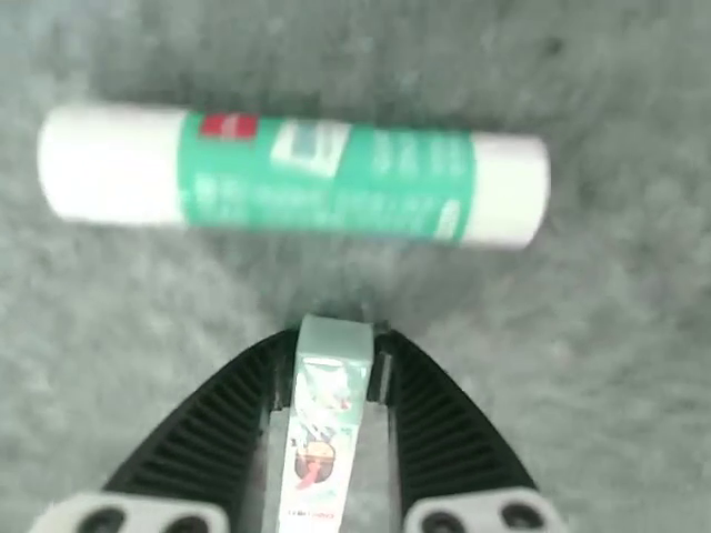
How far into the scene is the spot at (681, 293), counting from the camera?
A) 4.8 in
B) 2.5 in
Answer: A)
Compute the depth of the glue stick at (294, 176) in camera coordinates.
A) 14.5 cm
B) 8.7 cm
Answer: B)
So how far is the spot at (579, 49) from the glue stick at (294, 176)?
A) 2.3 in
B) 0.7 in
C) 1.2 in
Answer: A)
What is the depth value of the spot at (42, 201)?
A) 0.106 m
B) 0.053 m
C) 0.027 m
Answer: A)
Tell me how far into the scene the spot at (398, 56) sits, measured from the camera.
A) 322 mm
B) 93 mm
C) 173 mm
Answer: B)
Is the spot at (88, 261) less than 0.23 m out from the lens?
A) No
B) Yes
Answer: B)
